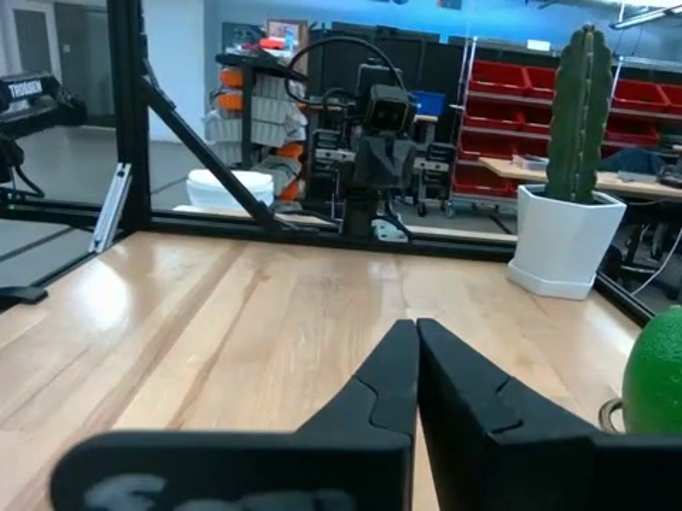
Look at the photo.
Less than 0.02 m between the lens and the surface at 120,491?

No

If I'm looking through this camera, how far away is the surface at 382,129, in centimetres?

58.0 cm

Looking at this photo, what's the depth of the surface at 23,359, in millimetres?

408 mm

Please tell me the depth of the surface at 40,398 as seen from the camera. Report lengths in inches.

14.3 in

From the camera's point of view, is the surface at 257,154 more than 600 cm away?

No

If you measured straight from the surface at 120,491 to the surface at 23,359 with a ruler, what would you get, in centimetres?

45.6 cm

